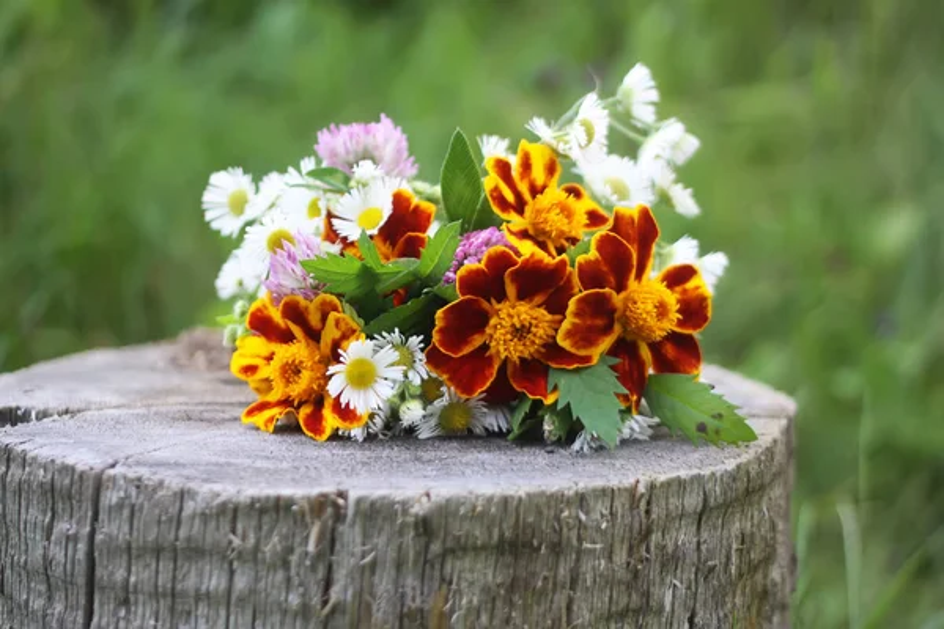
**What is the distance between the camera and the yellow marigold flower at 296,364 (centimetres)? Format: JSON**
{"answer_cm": 49.8}

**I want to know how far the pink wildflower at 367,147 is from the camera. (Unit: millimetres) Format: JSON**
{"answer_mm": 529}

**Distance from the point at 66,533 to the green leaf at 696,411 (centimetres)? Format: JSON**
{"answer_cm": 18.4}

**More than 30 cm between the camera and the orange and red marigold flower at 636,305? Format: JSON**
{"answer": true}

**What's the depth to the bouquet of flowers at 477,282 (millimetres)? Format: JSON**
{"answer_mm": 486}

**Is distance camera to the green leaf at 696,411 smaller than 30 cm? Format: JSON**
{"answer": false}

